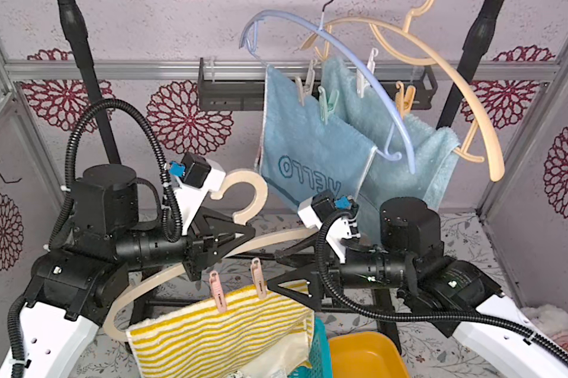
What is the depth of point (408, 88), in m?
0.645
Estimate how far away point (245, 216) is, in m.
0.585
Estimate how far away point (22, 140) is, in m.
1.050
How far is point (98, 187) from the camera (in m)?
0.455
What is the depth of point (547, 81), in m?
0.964
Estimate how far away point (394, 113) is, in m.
0.574
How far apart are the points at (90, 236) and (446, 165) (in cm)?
49.6
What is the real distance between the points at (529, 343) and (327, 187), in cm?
41.5
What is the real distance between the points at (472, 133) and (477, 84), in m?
0.515
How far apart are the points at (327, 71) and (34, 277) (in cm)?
57.8
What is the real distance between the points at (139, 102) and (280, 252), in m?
0.599
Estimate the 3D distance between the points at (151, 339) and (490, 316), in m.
0.441
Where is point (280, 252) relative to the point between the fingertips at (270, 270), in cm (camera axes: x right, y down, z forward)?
1.5, -2.5, 2.0
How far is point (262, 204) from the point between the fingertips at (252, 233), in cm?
4.5
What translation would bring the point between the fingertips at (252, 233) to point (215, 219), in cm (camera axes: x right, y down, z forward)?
-4.7, -1.6, -2.8
